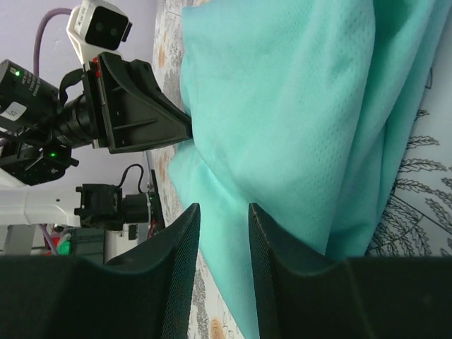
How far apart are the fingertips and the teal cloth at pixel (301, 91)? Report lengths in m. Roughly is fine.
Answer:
0.07 m
